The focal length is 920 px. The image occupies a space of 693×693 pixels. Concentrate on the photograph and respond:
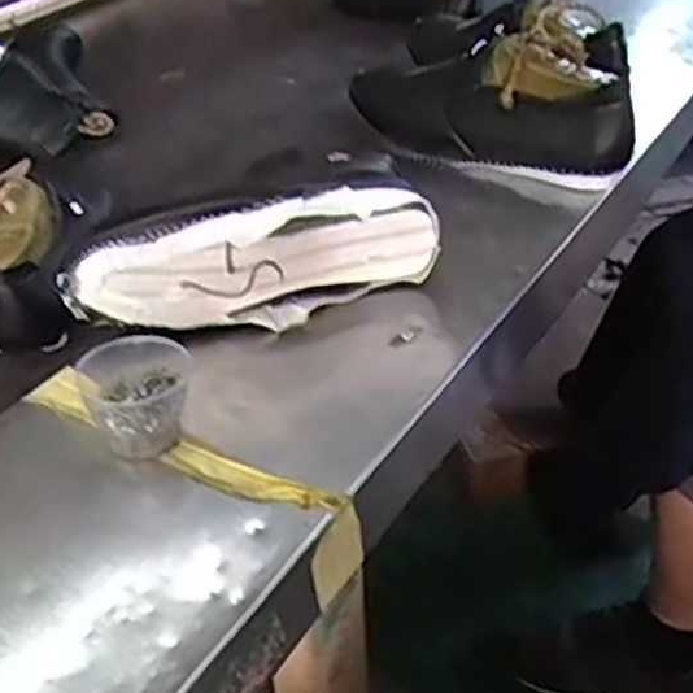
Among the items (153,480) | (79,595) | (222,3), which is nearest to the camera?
(79,595)

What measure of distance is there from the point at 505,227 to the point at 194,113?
1.323 ft

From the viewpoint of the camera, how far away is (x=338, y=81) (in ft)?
3.417

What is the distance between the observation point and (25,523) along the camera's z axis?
1.619 feet

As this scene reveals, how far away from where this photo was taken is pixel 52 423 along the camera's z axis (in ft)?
1.818

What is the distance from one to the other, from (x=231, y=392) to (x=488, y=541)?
2.617ft

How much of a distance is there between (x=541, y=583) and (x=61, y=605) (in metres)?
0.942

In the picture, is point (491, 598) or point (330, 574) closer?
point (330, 574)

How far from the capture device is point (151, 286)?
0.594 metres

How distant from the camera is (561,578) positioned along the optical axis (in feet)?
4.196

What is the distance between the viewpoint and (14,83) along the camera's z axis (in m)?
0.949

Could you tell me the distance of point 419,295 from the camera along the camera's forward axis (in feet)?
2.179

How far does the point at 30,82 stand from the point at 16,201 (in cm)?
33.1

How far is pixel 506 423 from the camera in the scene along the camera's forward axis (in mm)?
1399

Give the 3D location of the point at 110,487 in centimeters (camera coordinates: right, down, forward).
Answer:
(-13.2, 7.9, 51.6)

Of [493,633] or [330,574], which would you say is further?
[493,633]

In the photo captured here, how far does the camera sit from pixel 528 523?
4.309 feet

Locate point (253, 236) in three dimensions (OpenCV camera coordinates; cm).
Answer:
(-5.9, -7.0, 58.4)

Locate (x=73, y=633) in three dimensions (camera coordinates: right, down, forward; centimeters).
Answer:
(-13.0, 13.6, 43.8)

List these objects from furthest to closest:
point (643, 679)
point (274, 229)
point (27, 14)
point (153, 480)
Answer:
1. point (27, 14)
2. point (643, 679)
3. point (274, 229)
4. point (153, 480)

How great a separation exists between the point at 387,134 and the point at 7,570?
0.546 metres

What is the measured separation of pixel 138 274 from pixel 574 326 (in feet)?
3.965

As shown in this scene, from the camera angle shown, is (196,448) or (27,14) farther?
(27,14)
